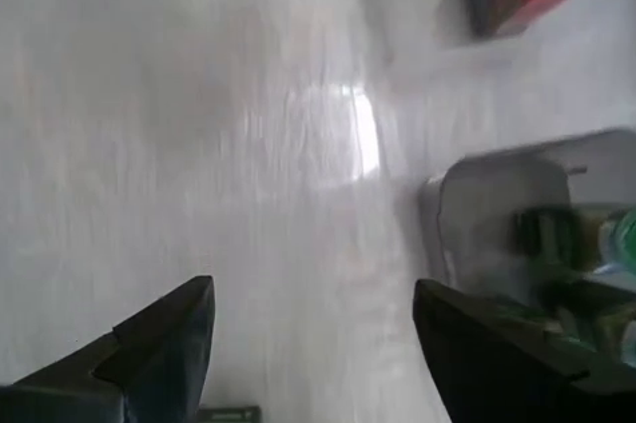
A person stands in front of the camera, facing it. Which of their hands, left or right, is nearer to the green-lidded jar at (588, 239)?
Left.
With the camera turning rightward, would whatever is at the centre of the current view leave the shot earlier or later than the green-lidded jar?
Earlier.
